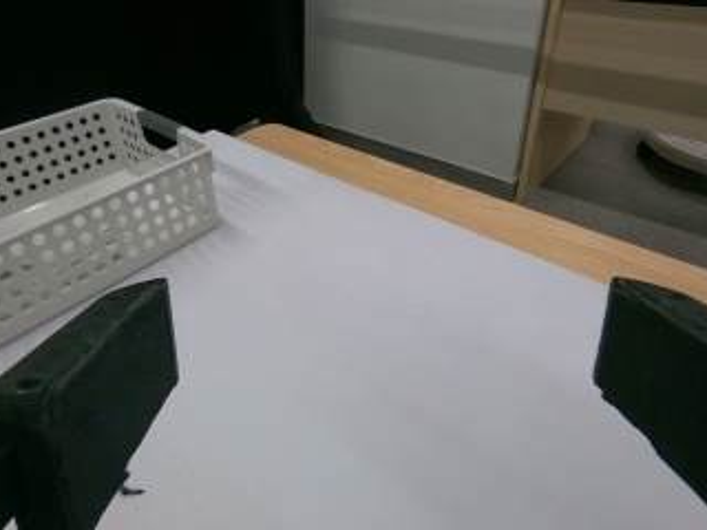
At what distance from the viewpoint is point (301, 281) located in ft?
1.291

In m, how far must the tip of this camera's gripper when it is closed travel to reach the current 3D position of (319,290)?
0.274

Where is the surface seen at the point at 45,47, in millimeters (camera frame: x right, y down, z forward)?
(-633, -447, 964)

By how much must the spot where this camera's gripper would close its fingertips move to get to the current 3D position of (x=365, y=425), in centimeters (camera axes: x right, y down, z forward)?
(0.1, 9.0, 17.6)

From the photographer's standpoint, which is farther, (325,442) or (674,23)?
(674,23)

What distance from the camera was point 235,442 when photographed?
28.3 centimetres

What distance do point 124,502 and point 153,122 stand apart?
35.3 cm

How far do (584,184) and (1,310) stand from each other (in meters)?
1.673

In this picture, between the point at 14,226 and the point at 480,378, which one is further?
the point at 14,226

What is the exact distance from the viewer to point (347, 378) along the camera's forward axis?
0.315m

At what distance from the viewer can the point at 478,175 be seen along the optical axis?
158.7cm

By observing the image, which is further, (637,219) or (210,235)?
(637,219)

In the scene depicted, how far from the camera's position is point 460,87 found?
1463 millimetres

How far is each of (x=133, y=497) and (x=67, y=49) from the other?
3.501 feet

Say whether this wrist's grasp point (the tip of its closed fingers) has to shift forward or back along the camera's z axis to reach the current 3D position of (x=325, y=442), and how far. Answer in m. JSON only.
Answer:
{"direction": "forward", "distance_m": 0.168}

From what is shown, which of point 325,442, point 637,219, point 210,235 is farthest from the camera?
point 637,219

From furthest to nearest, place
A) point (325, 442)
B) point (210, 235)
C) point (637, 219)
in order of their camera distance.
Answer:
point (637, 219), point (210, 235), point (325, 442)

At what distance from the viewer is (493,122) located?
1.456 m

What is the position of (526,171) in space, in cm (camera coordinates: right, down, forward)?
(53.2, -28.8, 148.2)

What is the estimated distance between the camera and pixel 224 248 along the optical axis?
1.425 feet

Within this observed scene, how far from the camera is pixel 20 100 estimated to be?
0.981m

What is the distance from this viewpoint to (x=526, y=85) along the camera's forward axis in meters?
1.334

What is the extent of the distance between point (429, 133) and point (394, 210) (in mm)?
1239

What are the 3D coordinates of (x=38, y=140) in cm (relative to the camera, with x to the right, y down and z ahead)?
(-32.3, -12.8, 48.3)

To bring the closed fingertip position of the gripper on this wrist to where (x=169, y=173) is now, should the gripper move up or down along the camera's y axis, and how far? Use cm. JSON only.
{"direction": "up", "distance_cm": 8.2}

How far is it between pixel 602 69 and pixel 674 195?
22.69 inches

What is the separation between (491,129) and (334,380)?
4.362 feet
